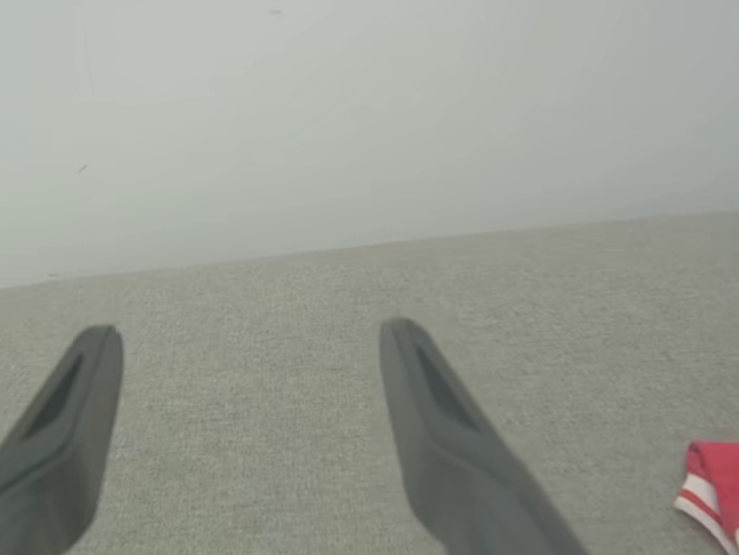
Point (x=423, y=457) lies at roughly 0.083 m from the camera.
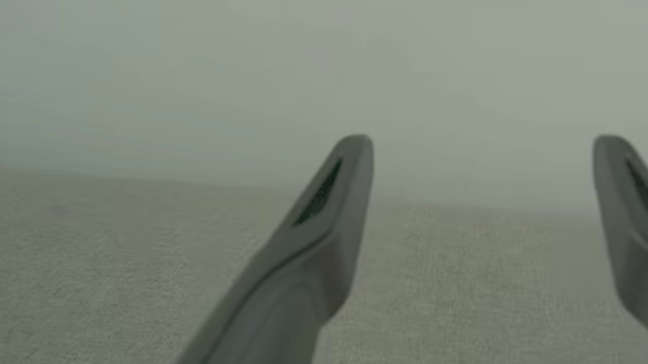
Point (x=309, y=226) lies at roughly 0.088 m from the camera.
